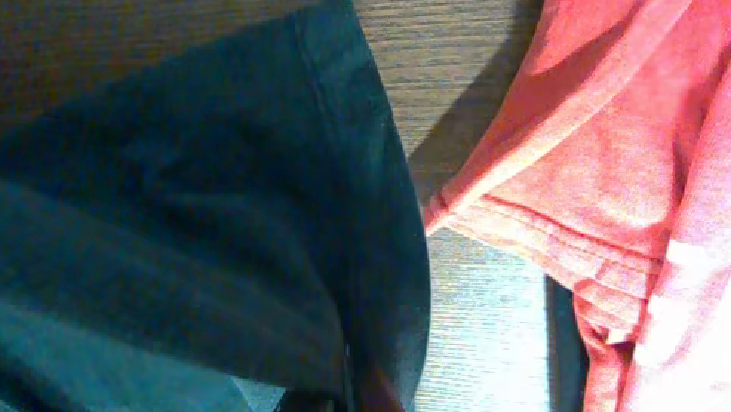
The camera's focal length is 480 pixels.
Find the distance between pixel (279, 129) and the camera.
20.9 cm
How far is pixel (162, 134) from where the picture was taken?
22.0 cm
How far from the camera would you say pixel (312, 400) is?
6.8 cm
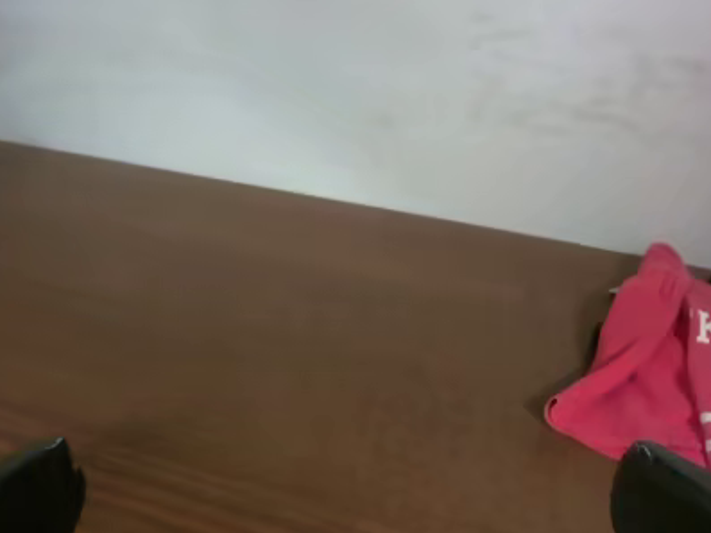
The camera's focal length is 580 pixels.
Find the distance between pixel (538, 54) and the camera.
53.9 cm
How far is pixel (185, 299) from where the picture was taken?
44.1 cm
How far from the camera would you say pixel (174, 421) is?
33.4 cm
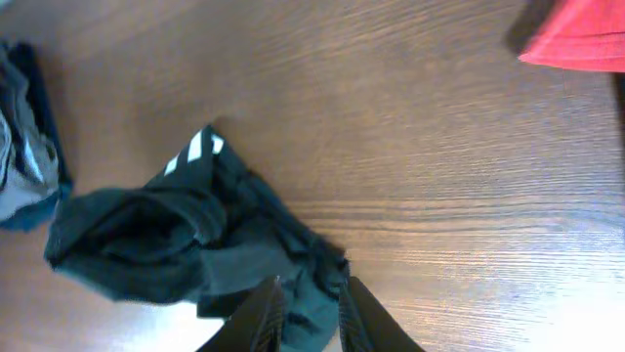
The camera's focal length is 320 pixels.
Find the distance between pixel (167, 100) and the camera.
40.2 cm
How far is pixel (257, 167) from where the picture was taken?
35.0 cm
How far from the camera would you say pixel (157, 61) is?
40.4 cm
